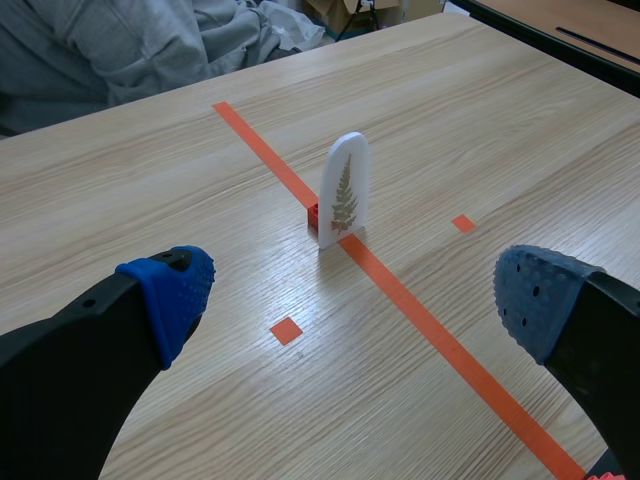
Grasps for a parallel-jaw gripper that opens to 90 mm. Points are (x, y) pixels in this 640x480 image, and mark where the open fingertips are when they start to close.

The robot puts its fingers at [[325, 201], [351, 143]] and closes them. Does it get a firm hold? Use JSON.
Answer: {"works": true}

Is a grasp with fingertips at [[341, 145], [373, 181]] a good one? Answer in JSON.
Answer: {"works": true}

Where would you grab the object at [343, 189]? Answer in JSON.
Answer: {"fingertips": [[296, 181], [385, 152]]}

